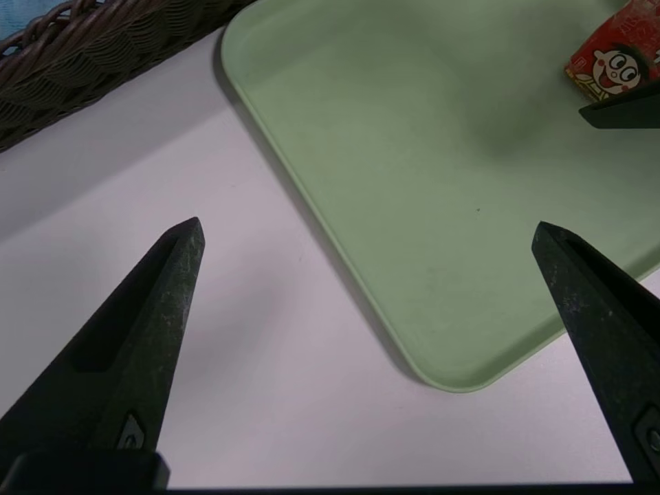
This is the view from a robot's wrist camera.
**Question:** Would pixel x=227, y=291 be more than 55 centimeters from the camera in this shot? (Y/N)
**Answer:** N

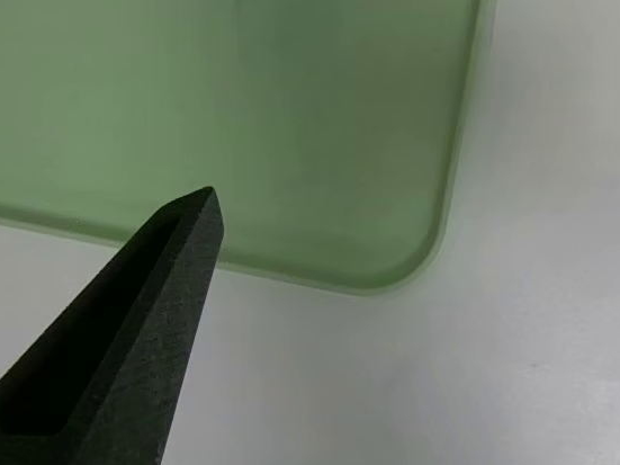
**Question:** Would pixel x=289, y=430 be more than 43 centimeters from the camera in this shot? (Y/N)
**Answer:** N

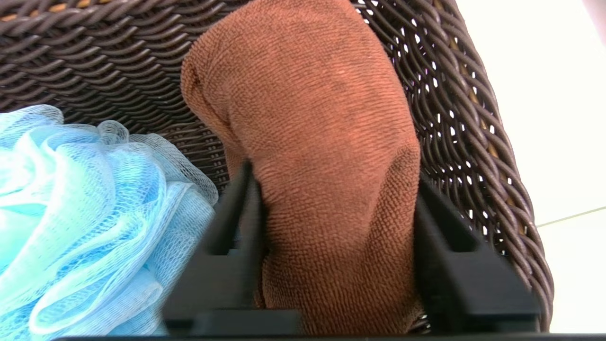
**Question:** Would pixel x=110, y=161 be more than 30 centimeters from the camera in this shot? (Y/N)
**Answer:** N

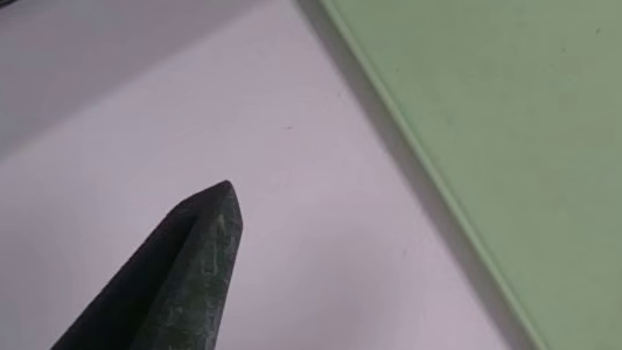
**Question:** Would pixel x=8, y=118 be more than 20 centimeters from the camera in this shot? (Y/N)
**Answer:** Y

